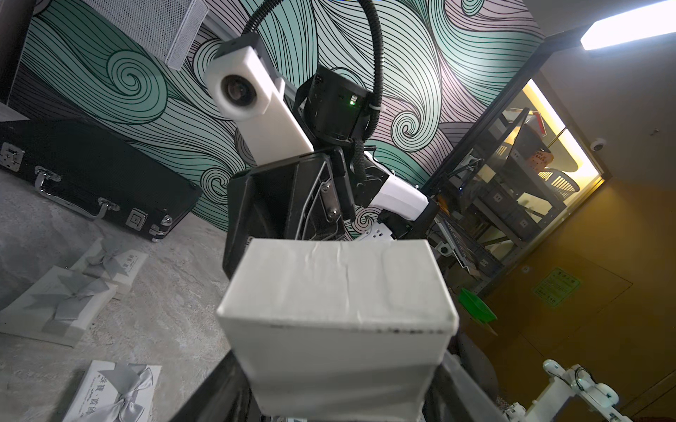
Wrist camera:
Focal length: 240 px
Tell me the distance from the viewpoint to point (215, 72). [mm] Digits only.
150
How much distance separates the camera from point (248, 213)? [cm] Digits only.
17
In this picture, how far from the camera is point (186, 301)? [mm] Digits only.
433
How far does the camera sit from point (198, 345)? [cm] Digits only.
39
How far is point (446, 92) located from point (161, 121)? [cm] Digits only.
77
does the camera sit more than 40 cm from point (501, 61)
Yep.
